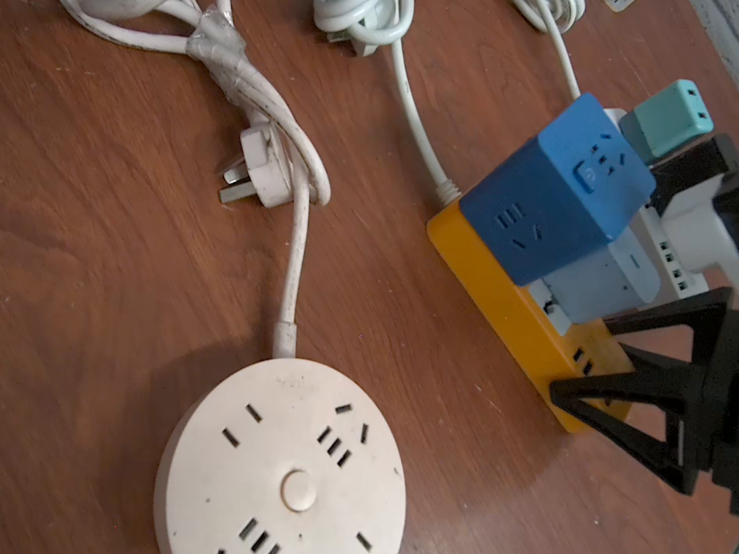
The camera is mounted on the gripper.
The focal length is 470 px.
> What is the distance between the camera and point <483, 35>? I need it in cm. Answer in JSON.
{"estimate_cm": 39.2}
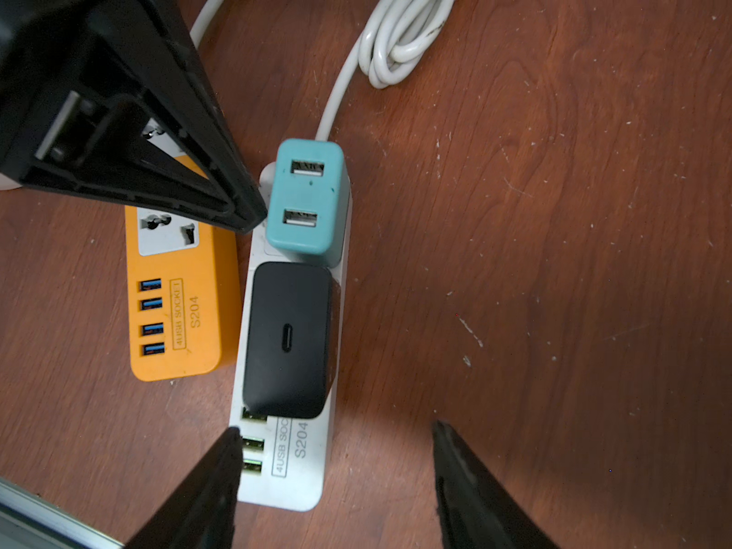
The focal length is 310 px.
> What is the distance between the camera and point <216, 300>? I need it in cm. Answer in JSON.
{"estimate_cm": 15.1}
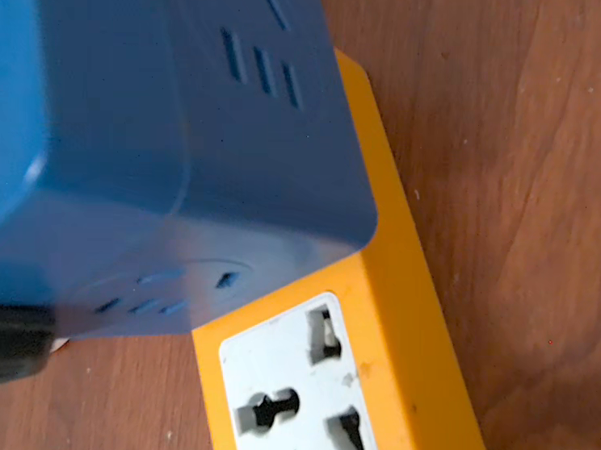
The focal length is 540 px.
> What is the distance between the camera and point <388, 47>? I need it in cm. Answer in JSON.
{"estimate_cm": 14.0}
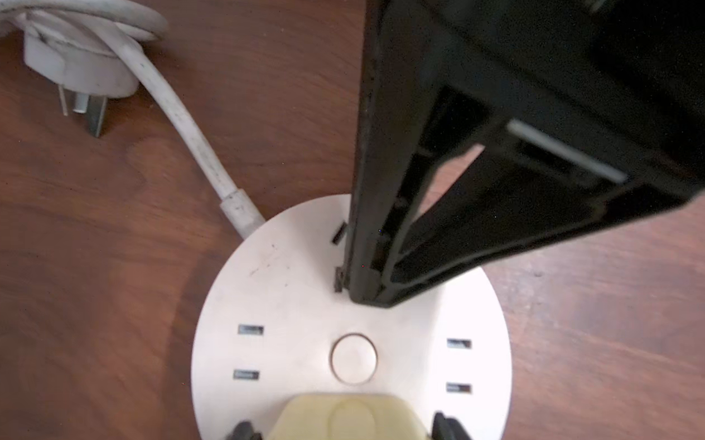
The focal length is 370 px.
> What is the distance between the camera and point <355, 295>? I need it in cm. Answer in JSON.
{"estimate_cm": 11.9}
